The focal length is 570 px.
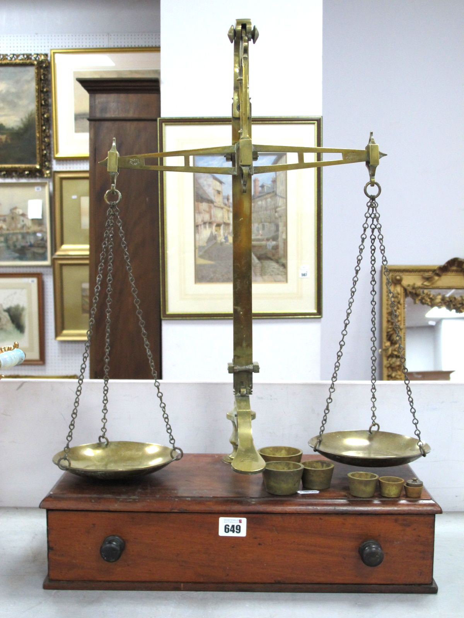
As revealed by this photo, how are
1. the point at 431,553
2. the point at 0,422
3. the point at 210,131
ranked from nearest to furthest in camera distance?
the point at 431,553 < the point at 0,422 < the point at 210,131

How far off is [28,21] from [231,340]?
190cm

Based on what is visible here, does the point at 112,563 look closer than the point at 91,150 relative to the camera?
Yes

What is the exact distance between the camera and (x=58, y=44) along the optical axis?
8.98 ft

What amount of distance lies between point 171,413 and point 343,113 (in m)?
1.75

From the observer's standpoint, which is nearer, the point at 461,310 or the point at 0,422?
the point at 0,422

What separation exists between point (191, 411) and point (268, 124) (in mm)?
1136

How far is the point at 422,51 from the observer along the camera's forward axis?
2572 mm

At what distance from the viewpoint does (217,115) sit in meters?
2.06

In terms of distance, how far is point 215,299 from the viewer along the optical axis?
2.12 meters

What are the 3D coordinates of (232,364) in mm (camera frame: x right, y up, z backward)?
(2, -120, -1245)

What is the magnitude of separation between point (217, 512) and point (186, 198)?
1304mm

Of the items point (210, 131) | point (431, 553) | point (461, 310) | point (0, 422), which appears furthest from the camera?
point (461, 310)

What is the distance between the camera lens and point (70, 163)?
275 centimetres

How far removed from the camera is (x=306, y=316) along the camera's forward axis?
2098mm

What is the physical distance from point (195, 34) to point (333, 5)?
2.93ft

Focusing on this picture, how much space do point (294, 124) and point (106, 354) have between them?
1.20 metres

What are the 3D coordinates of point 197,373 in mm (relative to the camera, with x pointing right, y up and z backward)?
(-127, -239, -2119)

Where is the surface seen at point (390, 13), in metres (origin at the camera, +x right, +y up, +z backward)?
(0.71, 1.33, -2.57)

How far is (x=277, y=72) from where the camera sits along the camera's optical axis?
6.65 feet

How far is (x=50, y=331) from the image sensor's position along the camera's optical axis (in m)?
2.84

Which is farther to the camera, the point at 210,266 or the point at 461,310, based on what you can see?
the point at 461,310

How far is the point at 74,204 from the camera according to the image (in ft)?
9.07
